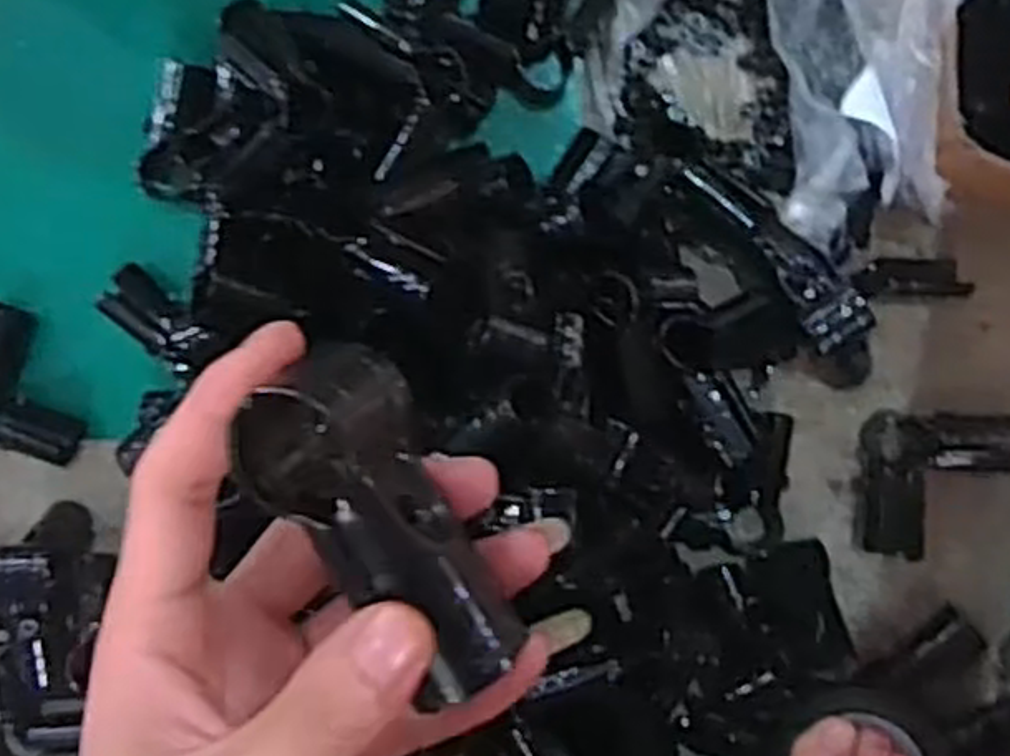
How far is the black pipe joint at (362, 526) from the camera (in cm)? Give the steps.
Endpoints: (277, 379), (515, 662)
Real size ≈ 8.3 cm
Size in the image = √((515 − 277)² + (662 − 379)²) = 370 px
Focal length ≈ 1190 px
Depth = focal length × real size ÷ size in the image = 1190 × 8.3 ÷ 370 = 26.7 cm
